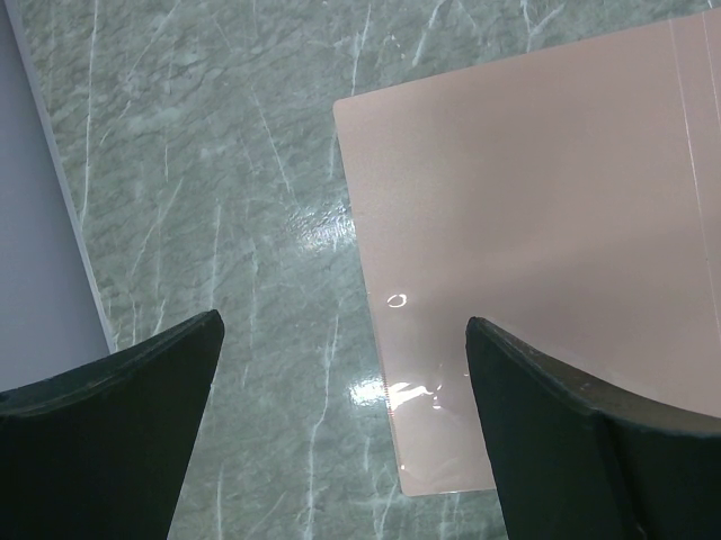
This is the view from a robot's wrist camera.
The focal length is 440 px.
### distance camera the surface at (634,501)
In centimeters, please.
approx. 6.1 centimeters

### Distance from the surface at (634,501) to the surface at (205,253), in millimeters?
approx. 344 millimeters

